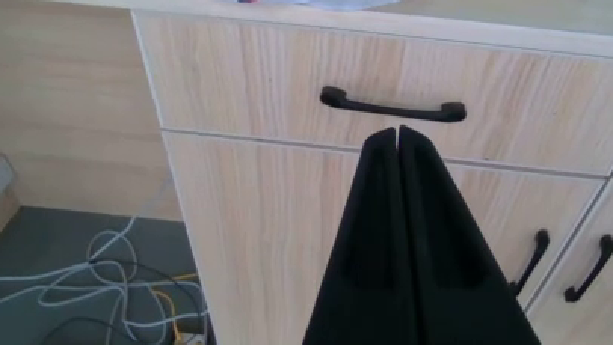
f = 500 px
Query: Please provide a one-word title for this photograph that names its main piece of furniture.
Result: Cabinet
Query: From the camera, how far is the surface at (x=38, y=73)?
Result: 111.7 centimeters
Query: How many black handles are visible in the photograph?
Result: Three handles
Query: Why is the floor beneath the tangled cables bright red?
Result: The floor beneath the cables is not bright red; it is dark grey.
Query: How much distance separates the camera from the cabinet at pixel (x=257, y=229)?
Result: 59.9 centimeters
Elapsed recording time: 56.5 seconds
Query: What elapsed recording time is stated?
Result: 56.5 seconds
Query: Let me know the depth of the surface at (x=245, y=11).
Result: 40.1 centimeters
